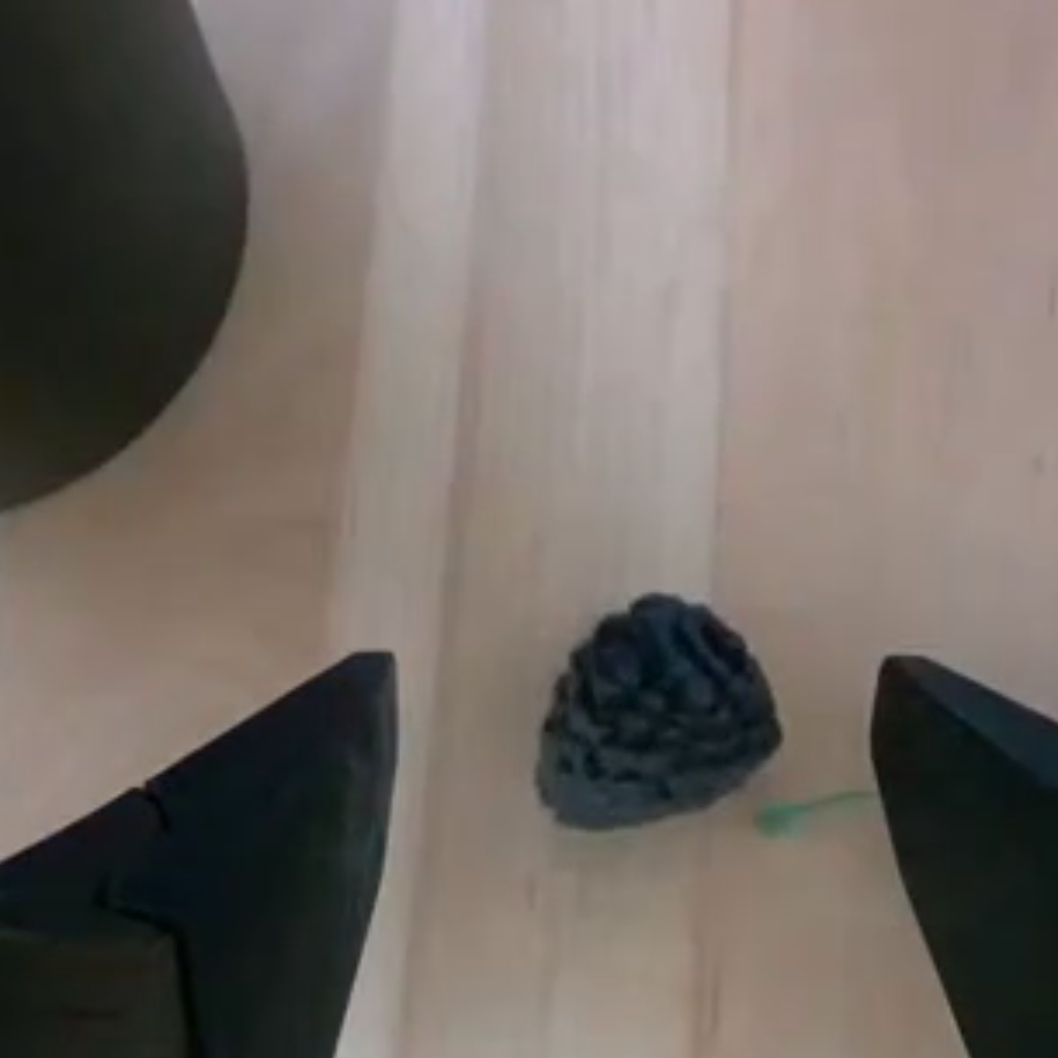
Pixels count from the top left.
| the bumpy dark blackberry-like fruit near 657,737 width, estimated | 2.6 cm |
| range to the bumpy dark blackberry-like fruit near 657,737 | 11.5 cm |
